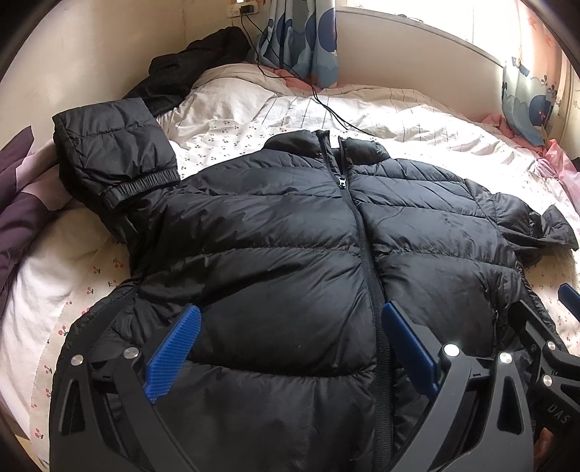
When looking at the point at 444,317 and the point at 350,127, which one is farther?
the point at 350,127

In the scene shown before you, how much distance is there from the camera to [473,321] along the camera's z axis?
0.138 meters

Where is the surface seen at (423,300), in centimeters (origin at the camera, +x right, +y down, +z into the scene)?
(10.4, 4.5, 14.6)

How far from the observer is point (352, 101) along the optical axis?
63.3 cm

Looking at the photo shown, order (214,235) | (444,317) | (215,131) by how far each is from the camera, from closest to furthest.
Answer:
(444,317) → (214,235) → (215,131)

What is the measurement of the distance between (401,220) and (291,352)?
19.5 cm

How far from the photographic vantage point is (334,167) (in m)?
0.369

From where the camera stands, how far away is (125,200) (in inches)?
7.78

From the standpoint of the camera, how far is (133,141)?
0.213m

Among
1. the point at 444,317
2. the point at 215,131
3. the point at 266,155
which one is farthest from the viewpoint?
the point at 215,131

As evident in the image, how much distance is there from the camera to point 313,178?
325 millimetres

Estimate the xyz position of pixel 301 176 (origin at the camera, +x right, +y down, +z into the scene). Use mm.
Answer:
(18, -98, 320)

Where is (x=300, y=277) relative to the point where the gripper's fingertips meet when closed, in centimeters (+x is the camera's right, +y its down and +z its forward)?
(0.9, -0.8, 4.0)

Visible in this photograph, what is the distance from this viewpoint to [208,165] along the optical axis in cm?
43.2

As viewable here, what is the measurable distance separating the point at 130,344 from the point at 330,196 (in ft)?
0.935

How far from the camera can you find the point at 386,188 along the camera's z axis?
12.45 inches

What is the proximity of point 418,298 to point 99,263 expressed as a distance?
36.3 centimetres

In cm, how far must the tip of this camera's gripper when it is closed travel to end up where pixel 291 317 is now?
2.4

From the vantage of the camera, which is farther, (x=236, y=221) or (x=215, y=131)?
(x=215, y=131)

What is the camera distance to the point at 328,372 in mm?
125

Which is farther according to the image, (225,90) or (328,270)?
(225,90)

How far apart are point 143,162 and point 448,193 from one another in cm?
46.6

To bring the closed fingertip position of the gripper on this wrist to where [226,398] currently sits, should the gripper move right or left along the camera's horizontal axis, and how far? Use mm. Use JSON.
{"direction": "left", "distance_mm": 40}

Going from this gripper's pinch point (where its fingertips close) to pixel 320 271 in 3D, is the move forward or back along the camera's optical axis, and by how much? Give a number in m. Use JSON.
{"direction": "forward", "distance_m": 0.045}

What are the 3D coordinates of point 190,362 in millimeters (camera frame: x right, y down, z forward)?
(-75, 90, 138)

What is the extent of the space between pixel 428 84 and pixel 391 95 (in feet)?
0.888

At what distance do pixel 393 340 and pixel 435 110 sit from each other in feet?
2.864
